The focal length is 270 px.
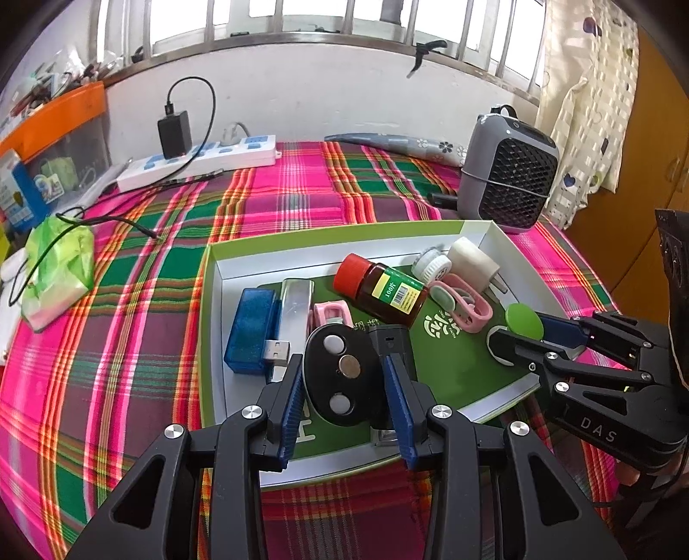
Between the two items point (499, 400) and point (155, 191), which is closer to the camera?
point (499, 400)

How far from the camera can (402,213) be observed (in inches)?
10.36

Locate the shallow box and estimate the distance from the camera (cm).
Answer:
(336, 233), 18.2 cm

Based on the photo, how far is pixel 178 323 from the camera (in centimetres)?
15.6

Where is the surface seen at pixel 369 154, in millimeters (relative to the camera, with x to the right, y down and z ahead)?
(42, -222, 384)

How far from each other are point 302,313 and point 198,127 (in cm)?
52.1

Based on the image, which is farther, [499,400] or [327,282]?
[327,282]

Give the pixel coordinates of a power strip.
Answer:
(198, 162)

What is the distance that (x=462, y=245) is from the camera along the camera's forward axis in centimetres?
18.4

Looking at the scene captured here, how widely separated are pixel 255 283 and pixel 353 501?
15.3 cm

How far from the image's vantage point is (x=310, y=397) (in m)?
0.099

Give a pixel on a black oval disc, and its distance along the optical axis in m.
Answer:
(340,375), 0.103 m

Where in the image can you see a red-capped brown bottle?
(381,289)

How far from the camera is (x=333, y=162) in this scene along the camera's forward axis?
0.346m

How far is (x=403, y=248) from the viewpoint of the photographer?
20.9 cm

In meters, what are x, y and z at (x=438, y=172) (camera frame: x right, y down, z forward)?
(0.152, -0.190, 0.372)

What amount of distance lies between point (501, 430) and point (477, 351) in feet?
0.343

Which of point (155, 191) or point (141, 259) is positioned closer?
point (141, 259)

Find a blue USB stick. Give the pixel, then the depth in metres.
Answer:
(252, 330), 0.141 metres

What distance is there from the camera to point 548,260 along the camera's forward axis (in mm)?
252

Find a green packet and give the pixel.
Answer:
(58, 267)

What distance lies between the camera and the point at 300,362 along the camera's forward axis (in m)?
0.108

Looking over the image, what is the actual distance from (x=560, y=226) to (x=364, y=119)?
31.62 inches
